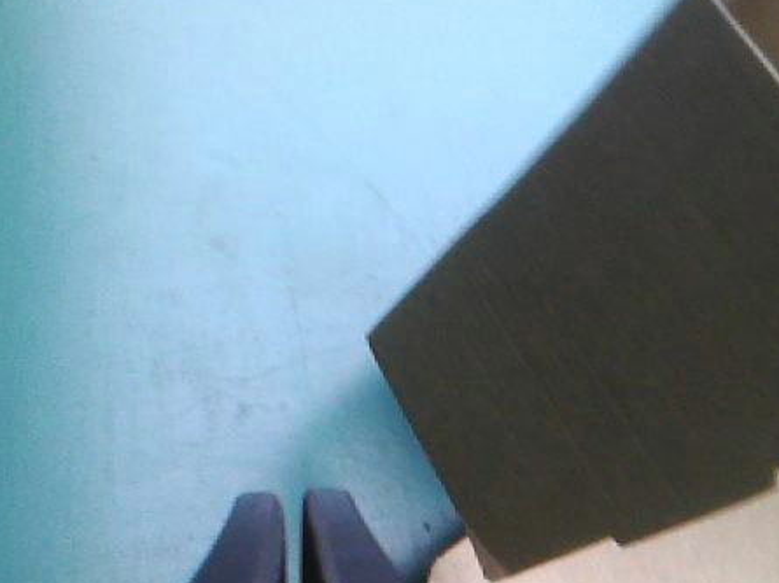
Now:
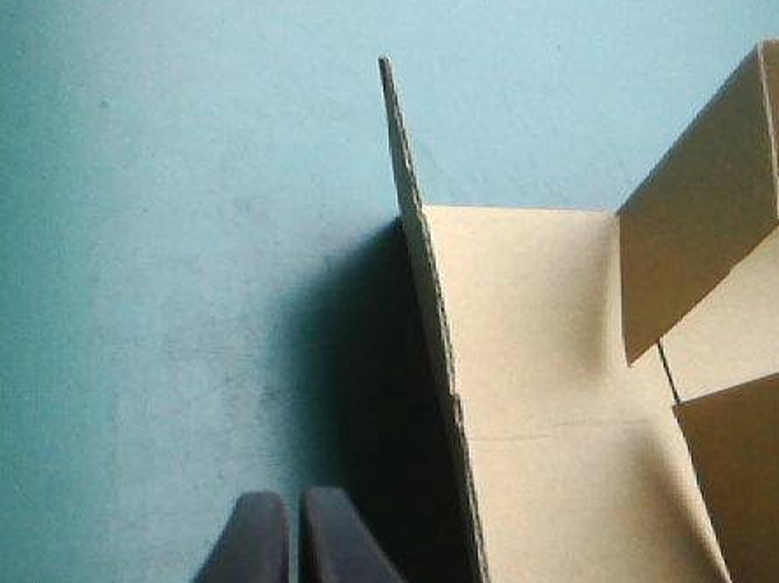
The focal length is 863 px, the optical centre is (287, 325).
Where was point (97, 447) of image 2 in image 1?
[95, 455]
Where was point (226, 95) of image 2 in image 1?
[203, 147]
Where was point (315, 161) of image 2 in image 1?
[281, 205]
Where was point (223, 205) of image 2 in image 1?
[201, 244]
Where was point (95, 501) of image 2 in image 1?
[95, 501]
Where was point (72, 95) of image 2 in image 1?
[69, 149]
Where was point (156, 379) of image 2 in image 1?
[145, 396]
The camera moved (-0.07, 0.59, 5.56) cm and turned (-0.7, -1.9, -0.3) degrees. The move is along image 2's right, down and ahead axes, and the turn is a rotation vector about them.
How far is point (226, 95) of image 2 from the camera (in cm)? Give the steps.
Same point in image 1: (203, 147)
Lens distortion: small
With the camera's turn undone = (203, 147) rotated by (0.7, 1.9, 0.3) degrees = (233, 136)
Disparity in y = 136 - 95 = 41 px
Pixels from centre = 136 - 325 = -189 px
Depth = (focal length * move down - pixels from centre * move ahead) / disparity = (863 * 0.59 - (-189) * 5.56) / 41 = (509.17 - (-1050.84)) / 41 = 1560.01 / 41 = 38.0 cm
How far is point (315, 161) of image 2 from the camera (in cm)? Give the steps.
Same point in image 1: (281, 205)
Lens distortion: small
With the camera's turn undone = (281, 205) rotated by (0.7, 1.9, 0.3) degrees = (310, 194)
Disparity in y = 194 - 161 = 33 px
Pixels from centre = 194 - 325 = -131 px
Depth = (focal length * move down - pixels from centre * move ahead) / disparity = (863 * 0.59 - (-131) * 5.56) / 33 = (509.17 - (-728.36)) / 33 = 1237.53 / 33 = 37.5 cm
